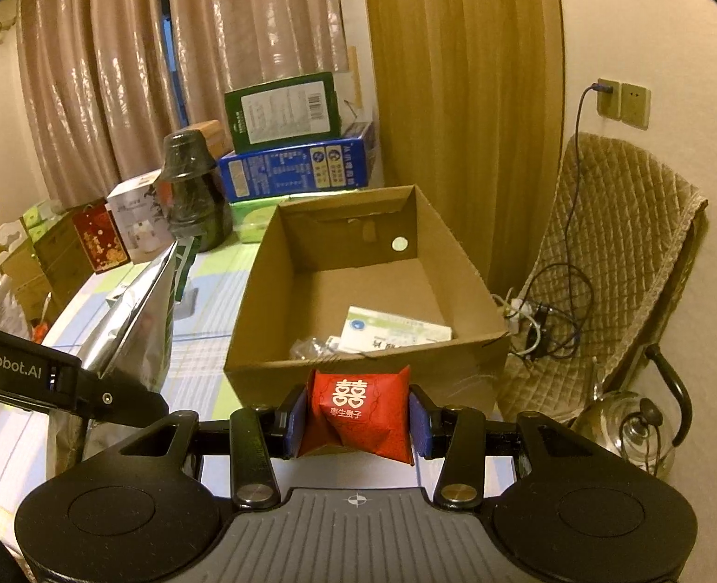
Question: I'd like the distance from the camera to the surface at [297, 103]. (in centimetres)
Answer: 50.9 centimetres

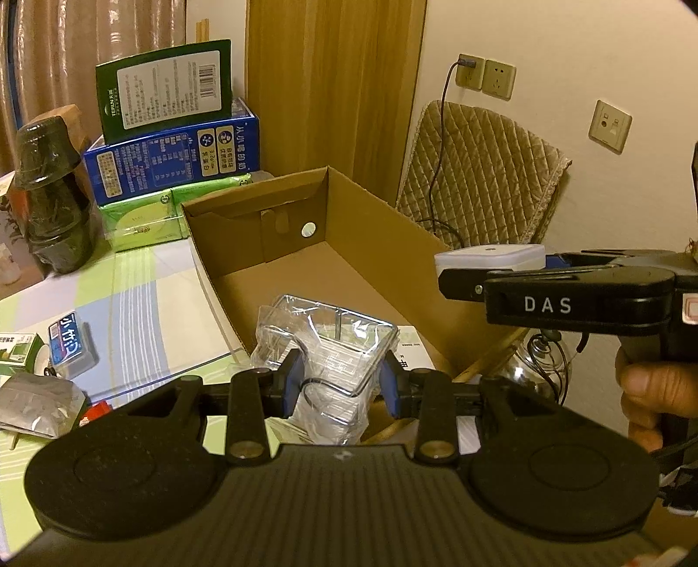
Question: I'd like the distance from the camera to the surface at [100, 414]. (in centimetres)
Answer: 24.0 centimetres

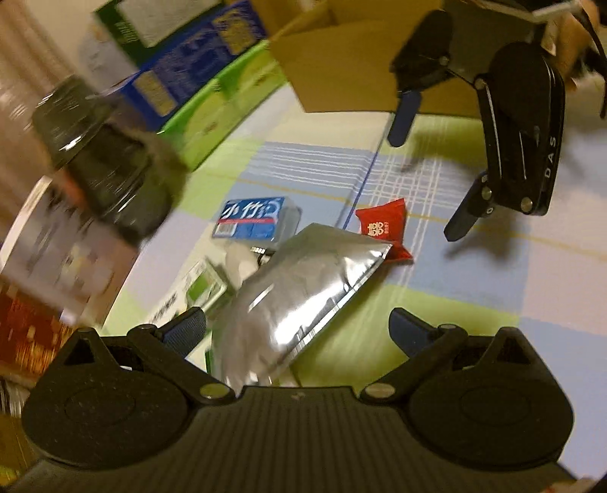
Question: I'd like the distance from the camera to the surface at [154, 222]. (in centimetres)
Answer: 36.7 centimetres

